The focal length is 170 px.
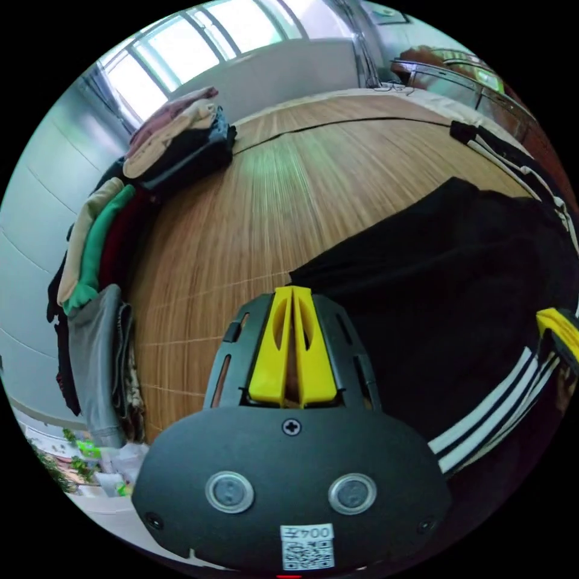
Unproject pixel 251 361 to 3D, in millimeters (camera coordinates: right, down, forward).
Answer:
(-19, 30, 72)

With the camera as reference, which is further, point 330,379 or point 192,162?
point 192,162

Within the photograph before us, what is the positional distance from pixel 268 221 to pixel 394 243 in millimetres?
159

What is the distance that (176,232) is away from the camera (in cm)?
30.1

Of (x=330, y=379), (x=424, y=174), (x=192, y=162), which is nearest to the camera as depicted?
(x=330, y=379)

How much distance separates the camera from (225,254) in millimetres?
219

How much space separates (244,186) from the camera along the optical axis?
0.282 meters

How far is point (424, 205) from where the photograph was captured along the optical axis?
0.461 feet

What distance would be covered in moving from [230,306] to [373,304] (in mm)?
146

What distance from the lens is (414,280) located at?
0.117 metres

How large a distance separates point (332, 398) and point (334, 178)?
0.271m

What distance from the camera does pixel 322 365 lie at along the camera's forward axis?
72mm

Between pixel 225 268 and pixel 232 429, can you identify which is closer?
pixel 232 429

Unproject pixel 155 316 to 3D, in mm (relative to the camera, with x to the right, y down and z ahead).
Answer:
(-223, 34, 222)

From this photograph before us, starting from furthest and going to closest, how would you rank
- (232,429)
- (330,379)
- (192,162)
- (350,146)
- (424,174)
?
1. (192,162)
2. (350,146)
3. (424,174)
4. (330,379)
5. (232,429)

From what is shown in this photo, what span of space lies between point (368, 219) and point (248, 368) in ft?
0.621

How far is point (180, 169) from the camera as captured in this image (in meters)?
0.335

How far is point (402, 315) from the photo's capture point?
11.5 cm

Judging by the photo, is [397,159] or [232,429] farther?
[397,159]

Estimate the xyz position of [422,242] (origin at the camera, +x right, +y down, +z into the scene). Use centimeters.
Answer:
(11.9, -4.8, 12.4)

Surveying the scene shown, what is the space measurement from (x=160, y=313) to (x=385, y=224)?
1.069ft

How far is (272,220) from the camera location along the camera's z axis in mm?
215

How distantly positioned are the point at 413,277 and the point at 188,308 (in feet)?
0.834
